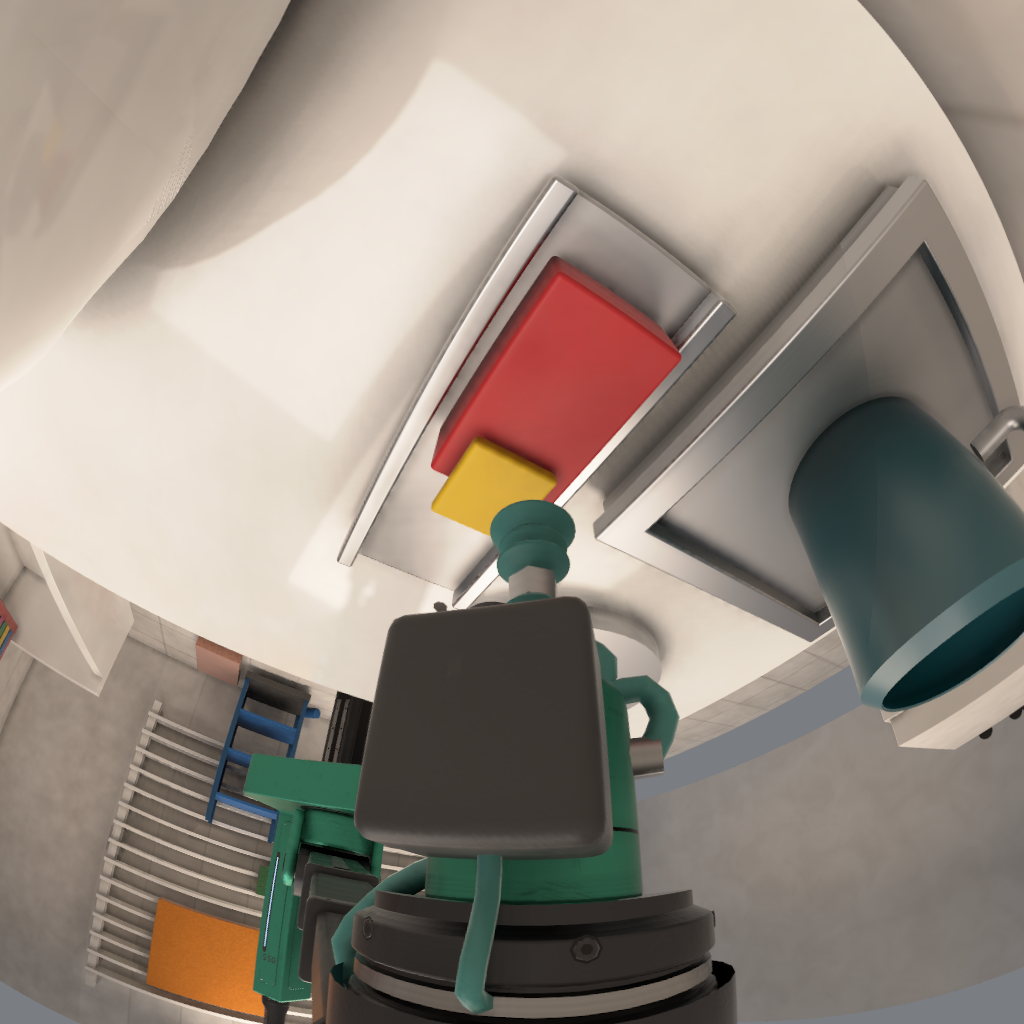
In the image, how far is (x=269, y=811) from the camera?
180.7 cm

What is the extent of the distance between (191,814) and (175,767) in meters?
0.290

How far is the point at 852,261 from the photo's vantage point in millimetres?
127

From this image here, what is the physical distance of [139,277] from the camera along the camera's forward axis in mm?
153

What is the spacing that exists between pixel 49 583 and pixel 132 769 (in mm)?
1610

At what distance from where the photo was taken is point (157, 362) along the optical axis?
18.6 cm

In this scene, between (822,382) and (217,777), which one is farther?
(217,777)

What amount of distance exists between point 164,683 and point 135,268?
10.364 feet

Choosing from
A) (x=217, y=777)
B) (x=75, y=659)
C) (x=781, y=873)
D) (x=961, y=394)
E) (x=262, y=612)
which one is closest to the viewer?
(x=961, y=394)

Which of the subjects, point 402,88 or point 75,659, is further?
point 75,659

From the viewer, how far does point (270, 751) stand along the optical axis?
2.400 m

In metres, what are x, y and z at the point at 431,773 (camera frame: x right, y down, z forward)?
(-0.010, 0.032, 0.050)

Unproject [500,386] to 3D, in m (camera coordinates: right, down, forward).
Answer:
(-0.004, -0.043, 0.154)

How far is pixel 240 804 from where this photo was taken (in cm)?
178.9

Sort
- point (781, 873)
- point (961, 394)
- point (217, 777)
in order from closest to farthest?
point (961, 394) → point (217, 777) → point (781, 873)

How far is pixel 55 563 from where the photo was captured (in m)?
0.916

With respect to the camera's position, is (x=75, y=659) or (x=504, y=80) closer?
(x=504, y=80)

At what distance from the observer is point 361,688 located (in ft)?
1.369

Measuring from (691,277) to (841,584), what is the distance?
0.142m

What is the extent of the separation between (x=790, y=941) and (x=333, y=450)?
458.9 centimetres

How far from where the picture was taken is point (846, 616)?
6.29 inches

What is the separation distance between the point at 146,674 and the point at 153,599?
289.2 centimetres

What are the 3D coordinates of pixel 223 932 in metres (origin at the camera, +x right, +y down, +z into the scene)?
(-1.507, 2.196, 1.365)
